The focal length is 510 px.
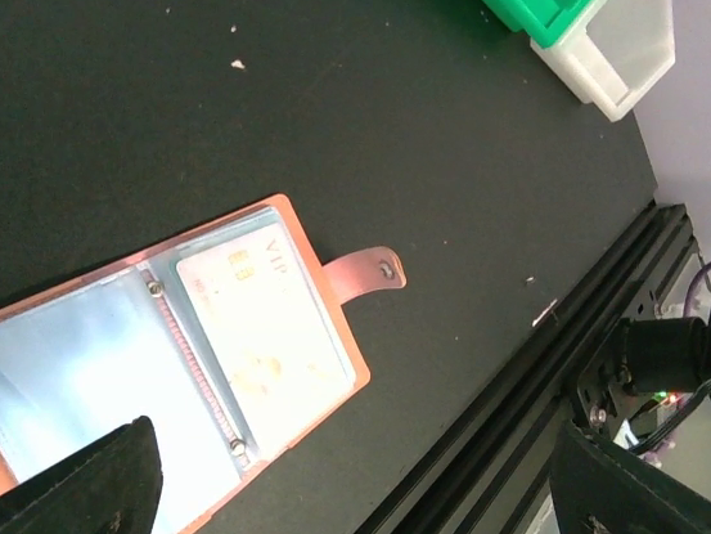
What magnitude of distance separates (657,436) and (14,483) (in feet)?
1.552

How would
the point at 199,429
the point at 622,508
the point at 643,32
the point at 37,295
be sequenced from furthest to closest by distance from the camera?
the point at 643,32 → the point at 199,429 → the point at 37,295 → the point at 622,508

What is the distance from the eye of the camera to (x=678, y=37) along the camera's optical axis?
0.582 m

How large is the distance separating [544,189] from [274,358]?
29.1 cm

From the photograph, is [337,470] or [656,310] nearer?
[337,470]

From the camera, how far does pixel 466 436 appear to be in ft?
1.020

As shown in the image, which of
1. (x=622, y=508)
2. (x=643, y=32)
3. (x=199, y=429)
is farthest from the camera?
(x=643, y=32)

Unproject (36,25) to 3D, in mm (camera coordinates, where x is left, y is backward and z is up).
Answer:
(118, -186, 89)

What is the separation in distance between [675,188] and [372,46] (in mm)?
524

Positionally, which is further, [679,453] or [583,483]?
[679,453]

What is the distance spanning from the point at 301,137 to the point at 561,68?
0.938 feet

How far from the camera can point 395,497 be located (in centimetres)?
26.9

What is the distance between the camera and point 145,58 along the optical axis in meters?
0.212

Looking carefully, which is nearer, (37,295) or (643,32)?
(37,295)

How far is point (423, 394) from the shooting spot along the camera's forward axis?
0.941 feet

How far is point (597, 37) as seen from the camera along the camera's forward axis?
0.491 m

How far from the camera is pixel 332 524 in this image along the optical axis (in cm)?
23.3

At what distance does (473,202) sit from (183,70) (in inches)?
8.07

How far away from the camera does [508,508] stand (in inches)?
12.50

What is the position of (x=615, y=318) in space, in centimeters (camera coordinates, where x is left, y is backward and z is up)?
(-23.0, -44.5, -4.6)

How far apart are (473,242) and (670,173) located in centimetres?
45.2

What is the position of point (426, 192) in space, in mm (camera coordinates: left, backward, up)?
(-44, -316, 46)

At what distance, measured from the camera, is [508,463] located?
0.326 m
